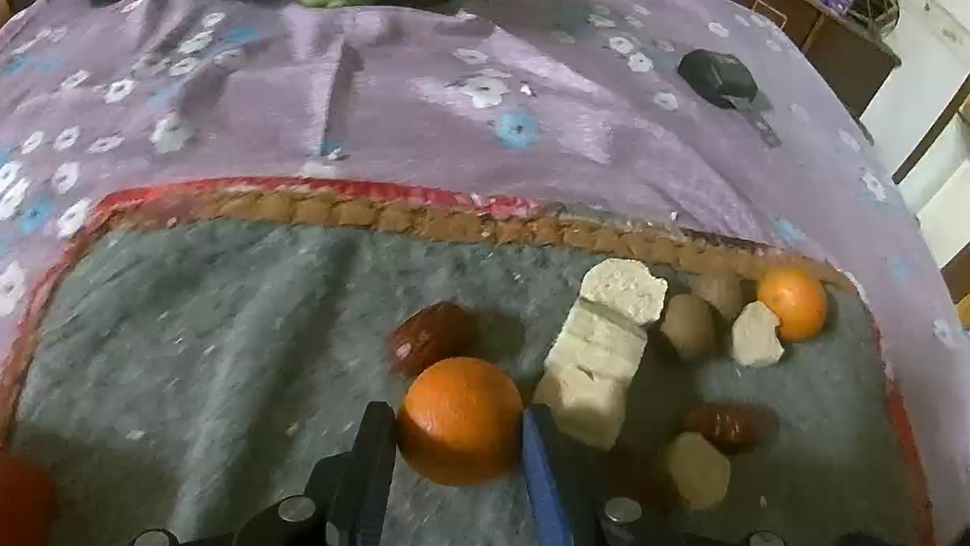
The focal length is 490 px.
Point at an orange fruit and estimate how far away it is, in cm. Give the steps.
Location: (459, 413)
Opposite edges: (460, 357), (460, 485)
Size in pixels = 485 − 357 = 128 px
True size ≈ 3.2 cm
Depth = focal length × true size / size in pixels = 490 × 3.2 / 128 = 12.2 cm
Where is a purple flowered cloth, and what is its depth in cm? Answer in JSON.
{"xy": [552, 90], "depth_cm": 22.8}
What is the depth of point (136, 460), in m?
0.119
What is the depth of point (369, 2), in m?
0.268
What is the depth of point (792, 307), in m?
0.162
